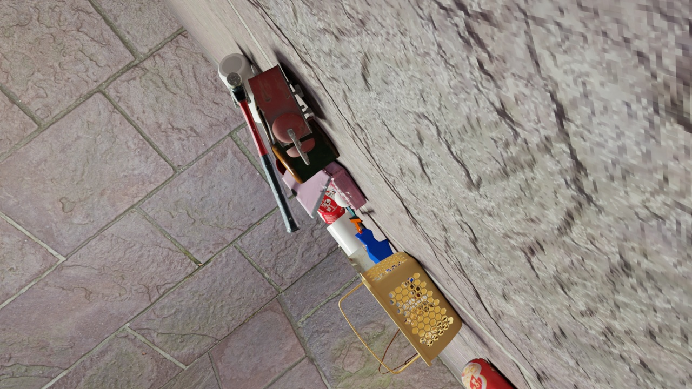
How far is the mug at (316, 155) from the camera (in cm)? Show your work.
Edge pixels: (285, 167), (328, 136)
Actual size across the line of sight ~ 8.8 cm
Size in pixels = sqrt((328 - 285)**2 + (167 - 136)**2) = 53 px
Focal length ~ 500 px
Distance = focal length * actual size / size in pixels = 500 * 8.8 / 53 = 83.0 cm
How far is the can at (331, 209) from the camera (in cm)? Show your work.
Edge pixels: (325, 192), (342, 215)
Actual size across the line of sight ~ 8.1 cm
Size in pixels = sqrt((342 - 325)**2 + (215 - 192)**2) = 29 px
Distance = focal length * actual size / size in pixels = 500 * 8.1 / 29 = 139.7 cm
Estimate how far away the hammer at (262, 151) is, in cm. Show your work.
Edge pixels: (231, 72), (295, 231)
Actual size across the line of sight ~ 34.5 cm
Size in pixels = sqrt((295 - 231)**2 + (231 - 72)**2) = 171 px
Distance = focal length * actual size / size in pixels = 500 * 34.5 / 171 = 100.9 cm
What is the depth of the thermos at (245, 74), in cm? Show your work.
Edge pixels: (217, 69), (260, 120)
Actual size across the line of sight ~ 15.0 cm
Size in pixels = sqrt((260 - 217)**2 + (120 - 69)**2) = 67 px
Distance = focal length * actual size / size in pixels = 500 * 15.0 / 67 = 111.9 cm
